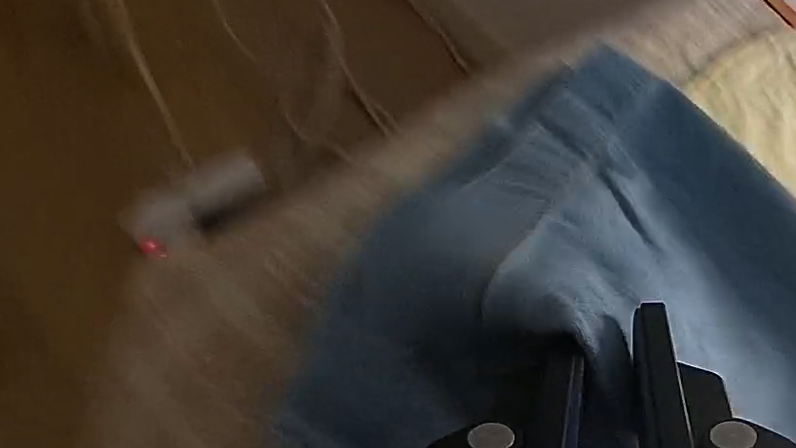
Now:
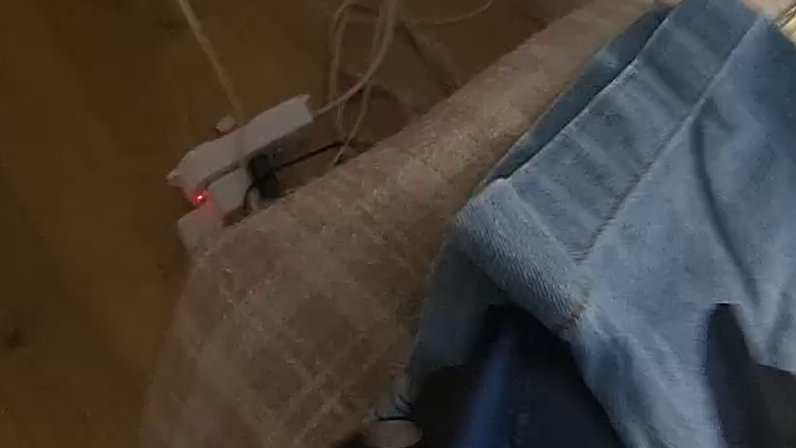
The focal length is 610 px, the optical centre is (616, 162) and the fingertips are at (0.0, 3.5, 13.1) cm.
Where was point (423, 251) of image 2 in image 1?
[322, 288]
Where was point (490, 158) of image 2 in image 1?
[387, 211]
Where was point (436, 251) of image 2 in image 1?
[336, 288]
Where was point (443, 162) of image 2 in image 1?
[345, 214]
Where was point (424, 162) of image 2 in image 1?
[328, 214]
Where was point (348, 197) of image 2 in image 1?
[262, 239]
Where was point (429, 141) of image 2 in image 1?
[333, 196]
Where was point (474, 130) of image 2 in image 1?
[376, 187]
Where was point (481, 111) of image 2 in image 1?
[383, 171]
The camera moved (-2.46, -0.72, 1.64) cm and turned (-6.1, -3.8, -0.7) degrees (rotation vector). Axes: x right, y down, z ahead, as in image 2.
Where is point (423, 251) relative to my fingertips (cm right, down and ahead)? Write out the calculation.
Same point in image 1: (322, 288)
Lens distortion: too large to triangulate
Depth by eye ≈ 13.7 cm
Right of the camera ≈ -4.5 cm
Down from the camera ≈ 2.1 cm
From the fingertips = (right, down, depth) - fingertips = (-4.5, 2.1, 13.7) - (0.0, 3.5, 13.1) = (-4.5, -1.4, 0.6) cm
Would the fingertips close on that exact spot? maybe
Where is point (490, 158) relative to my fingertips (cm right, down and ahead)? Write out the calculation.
Same point in image 1: (387, 211)
Lens distortion: too large to triangulate
Depth by eye ≈ 16.1 cm
Right of the camera = (x - centre x) * depth / focal length = (490 - 616) * 16.1 / 610 = -3.3 cm
Down from the camera = (y - centre y) * depth / focal length = (158 - 162) * 16.1 / 610 = -0.1 cm
From the fingertips = (right, down, depth) - fingertips = (-3.3, -0.1, 16.1) - (0.0, 3.5, 13.1) = (-3.3, -3.6, 3.0) cm
Would the fingertips close on that exact spot? no
